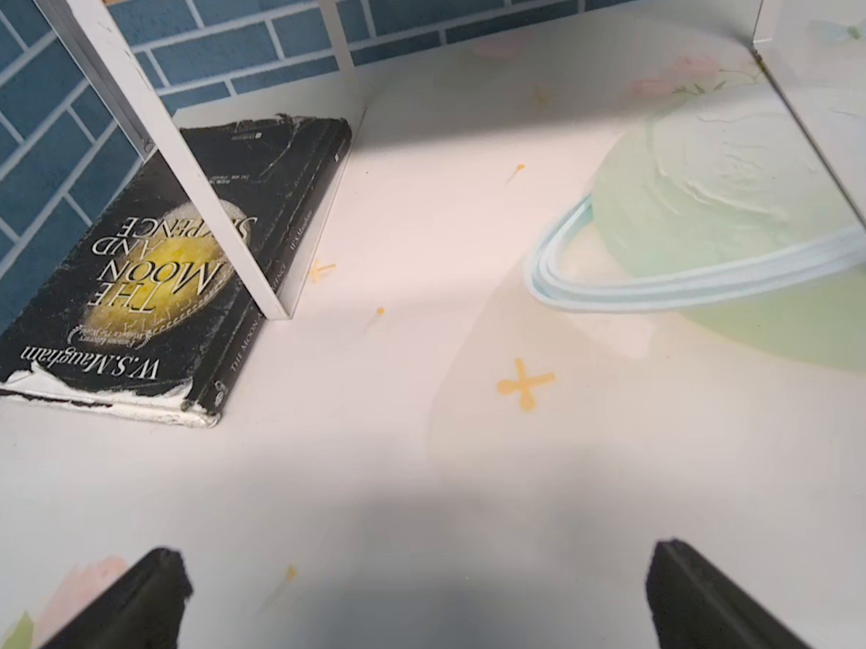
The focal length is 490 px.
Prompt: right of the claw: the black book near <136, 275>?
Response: No

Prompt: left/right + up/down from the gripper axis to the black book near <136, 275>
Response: Left by 16.5 cm / down by 4.2 cm

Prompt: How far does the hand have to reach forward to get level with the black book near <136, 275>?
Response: Roughly 19.4 cm

